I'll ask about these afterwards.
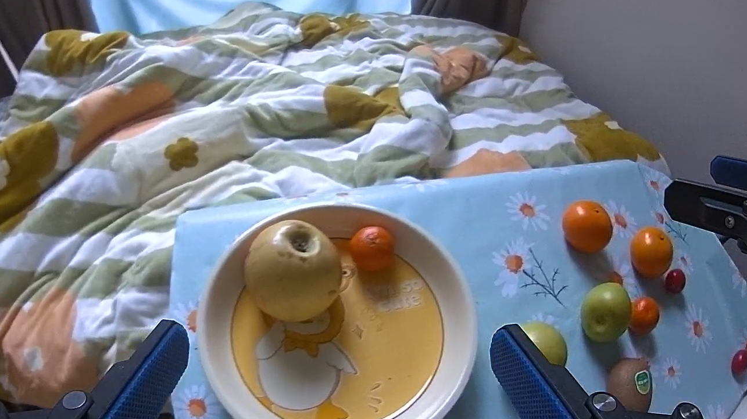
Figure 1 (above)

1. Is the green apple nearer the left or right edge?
right
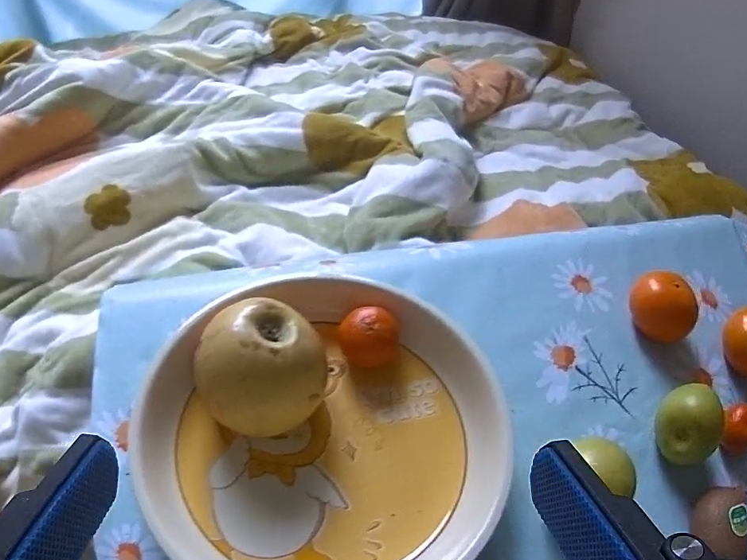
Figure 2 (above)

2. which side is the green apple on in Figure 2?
right
